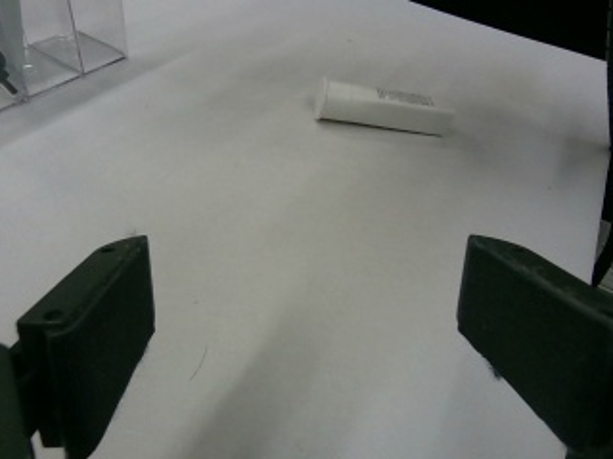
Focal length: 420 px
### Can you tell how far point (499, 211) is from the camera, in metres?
0.25 m

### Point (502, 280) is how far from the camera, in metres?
0.09 m

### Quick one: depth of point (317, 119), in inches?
11 in

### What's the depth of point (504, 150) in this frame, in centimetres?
29 cm

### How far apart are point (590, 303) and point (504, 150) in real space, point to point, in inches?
10 in

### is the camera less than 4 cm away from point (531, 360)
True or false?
false

